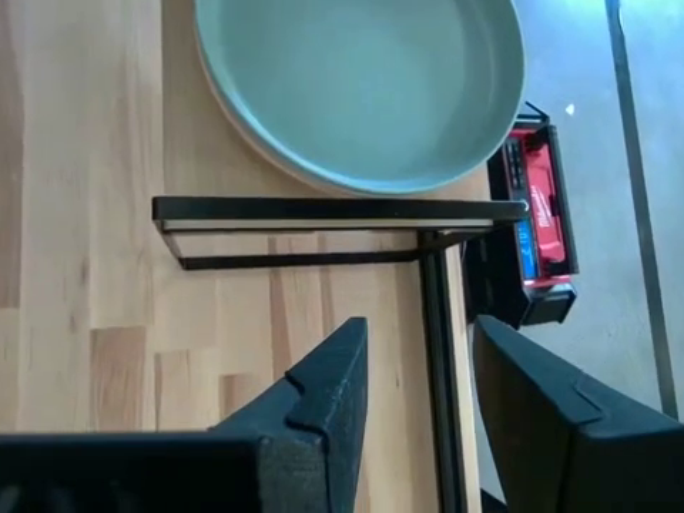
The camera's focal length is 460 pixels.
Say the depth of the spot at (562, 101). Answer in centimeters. 163.3
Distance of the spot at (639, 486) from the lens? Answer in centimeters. 4.6
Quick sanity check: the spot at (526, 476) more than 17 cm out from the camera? No.
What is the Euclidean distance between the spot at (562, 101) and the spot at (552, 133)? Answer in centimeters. 74.8
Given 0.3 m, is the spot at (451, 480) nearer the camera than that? No.
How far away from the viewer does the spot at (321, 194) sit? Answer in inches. 10.2
